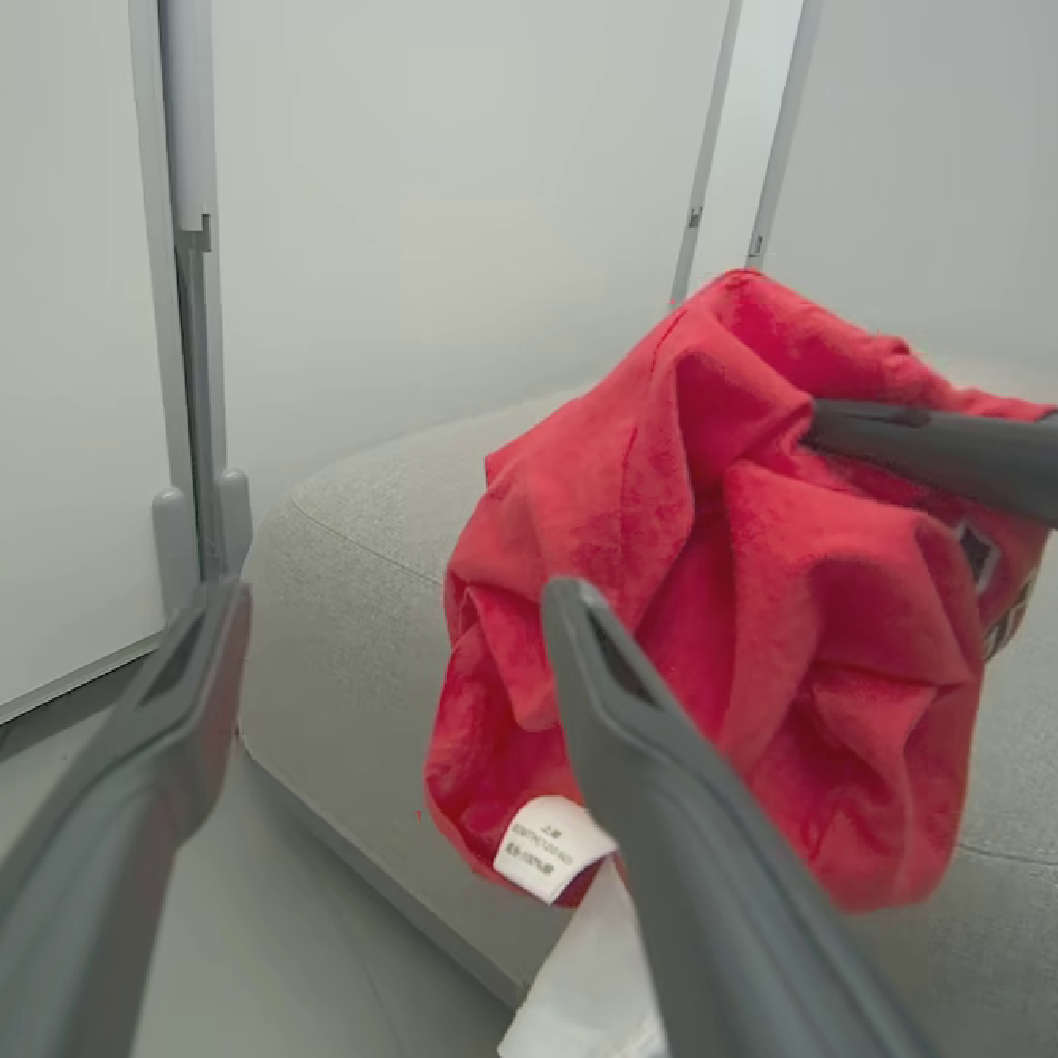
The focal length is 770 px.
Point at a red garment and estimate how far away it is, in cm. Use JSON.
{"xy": [776, 559], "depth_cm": 15.4}
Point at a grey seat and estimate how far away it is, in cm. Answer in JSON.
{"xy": [1016, 955], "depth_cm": 28.9}
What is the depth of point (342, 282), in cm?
87.2
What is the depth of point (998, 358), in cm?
116.8
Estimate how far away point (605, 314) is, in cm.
133.8
